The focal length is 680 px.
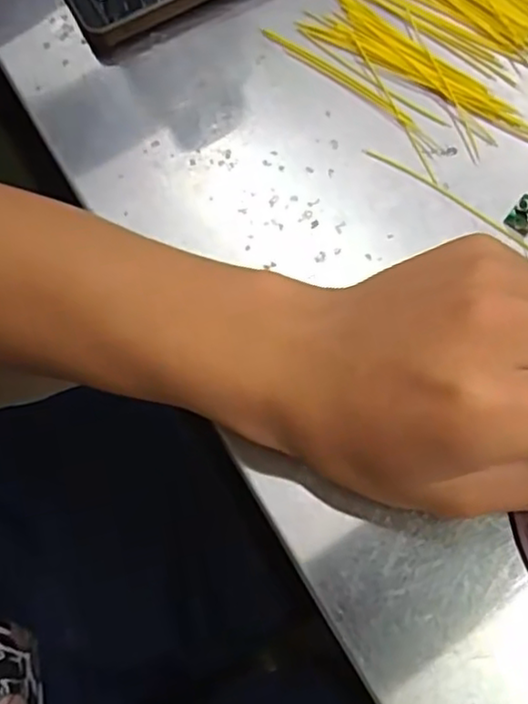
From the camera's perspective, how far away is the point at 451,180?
0.287 meters

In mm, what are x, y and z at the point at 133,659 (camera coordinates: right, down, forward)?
(-67, 165, 393)

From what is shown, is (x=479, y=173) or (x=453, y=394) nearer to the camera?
(x=453, y=394)

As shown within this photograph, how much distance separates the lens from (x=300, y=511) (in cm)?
40.8

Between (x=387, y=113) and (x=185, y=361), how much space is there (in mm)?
158

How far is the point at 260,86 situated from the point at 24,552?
0.278m

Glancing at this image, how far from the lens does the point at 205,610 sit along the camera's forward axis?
412 mm

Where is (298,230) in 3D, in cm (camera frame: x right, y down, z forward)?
(1.6, -5.3, 29.3)

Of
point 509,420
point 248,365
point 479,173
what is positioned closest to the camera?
point 509,420

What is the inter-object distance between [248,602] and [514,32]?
0.344m

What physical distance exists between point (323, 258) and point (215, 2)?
0.524ft

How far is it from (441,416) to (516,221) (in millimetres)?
137

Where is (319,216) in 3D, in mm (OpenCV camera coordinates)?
(26, -60, 293)

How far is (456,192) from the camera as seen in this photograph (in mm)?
285

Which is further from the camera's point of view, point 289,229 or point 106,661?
point 106,661

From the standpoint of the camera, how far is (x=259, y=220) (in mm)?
298

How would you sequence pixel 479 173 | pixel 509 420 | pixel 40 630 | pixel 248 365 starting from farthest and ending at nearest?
pixel 40 630
pixel 479 173
pixel 248 365
pixel 509 420

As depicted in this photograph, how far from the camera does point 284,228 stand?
29.5 cm

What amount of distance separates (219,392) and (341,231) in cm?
10.1

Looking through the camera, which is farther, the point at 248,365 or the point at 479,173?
the point at 479,173

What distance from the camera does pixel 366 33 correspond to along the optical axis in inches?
12.59

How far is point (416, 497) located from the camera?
0.204 meters

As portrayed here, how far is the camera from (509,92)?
29.4cm
